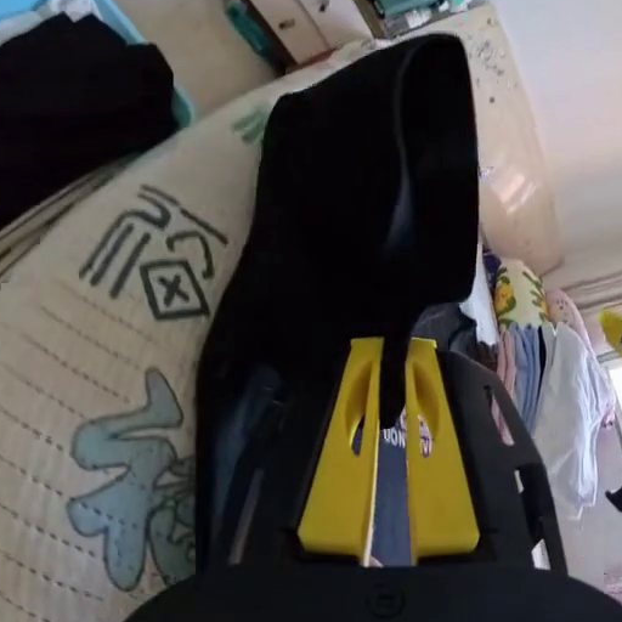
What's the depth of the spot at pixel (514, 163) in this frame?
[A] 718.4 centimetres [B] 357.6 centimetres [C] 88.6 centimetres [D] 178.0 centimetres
D
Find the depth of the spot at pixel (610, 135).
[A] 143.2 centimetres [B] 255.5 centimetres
A
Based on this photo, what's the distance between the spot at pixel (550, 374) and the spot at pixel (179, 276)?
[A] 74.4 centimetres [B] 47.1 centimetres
A
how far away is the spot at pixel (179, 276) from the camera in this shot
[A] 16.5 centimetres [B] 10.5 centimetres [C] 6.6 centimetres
A
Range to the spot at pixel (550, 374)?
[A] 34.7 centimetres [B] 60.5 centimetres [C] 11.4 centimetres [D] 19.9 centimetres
B
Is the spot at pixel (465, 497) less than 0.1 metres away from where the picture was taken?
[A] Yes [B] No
A
